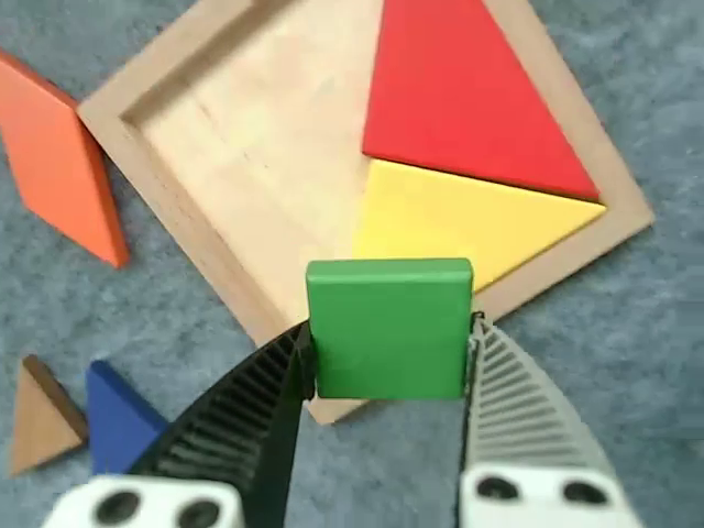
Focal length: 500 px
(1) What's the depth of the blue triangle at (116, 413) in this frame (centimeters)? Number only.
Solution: 17.0
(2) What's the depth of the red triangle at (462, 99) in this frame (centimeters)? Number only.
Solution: 13.9
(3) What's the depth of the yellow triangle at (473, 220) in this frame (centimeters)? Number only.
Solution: 14.7
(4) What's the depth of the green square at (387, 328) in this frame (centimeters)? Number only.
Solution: 11.7
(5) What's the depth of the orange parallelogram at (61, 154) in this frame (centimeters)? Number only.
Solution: 14.9
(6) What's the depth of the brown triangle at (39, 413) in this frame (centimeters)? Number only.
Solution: 17.1
